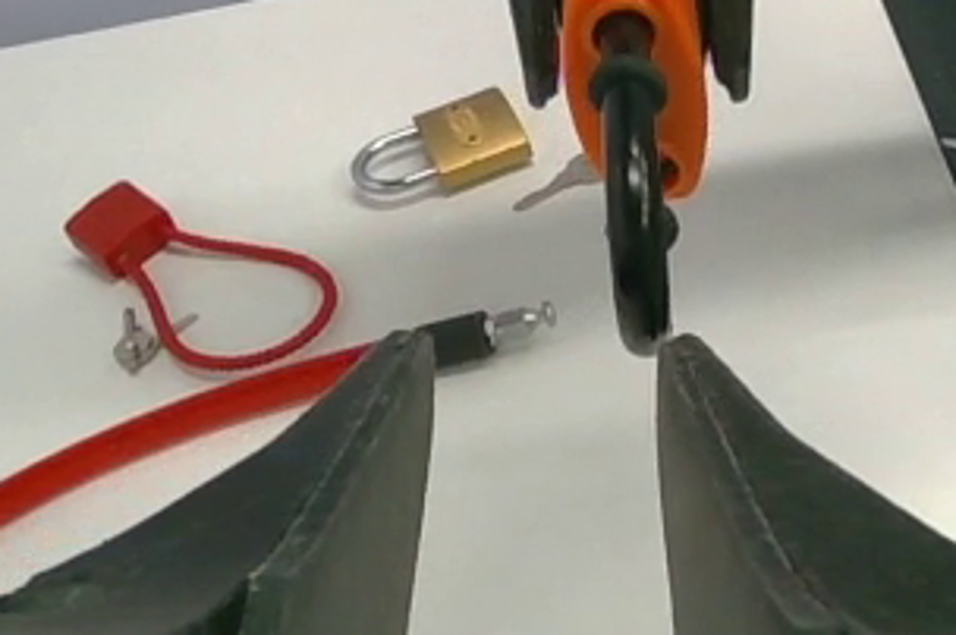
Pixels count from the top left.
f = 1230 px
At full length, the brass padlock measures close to 7.2 cm.
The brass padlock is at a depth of 50.2 cm.
